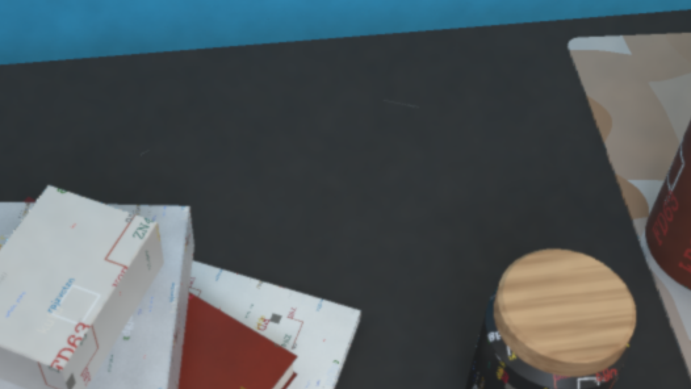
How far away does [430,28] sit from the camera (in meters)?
0.88

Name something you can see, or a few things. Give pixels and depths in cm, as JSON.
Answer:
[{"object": "box", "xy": [57, 295], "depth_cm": 41.8}, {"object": "jar", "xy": [548, 356], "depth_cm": 40.8}]

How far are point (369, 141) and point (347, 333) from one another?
0.15 metres

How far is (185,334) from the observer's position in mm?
487

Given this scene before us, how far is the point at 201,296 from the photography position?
52.3 centimetres

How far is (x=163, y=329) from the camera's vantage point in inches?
17.64

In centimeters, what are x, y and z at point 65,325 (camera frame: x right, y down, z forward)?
(-11.7, 5.5, 40.8)

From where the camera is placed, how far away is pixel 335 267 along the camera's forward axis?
551 millimetres

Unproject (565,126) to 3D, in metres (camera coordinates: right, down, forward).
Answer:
(0.138, -0.042, 0.629)

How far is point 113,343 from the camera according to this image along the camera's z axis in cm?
44.0

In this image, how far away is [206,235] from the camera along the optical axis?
0.56 m

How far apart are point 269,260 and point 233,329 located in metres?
0.07

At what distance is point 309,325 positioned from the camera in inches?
20.27
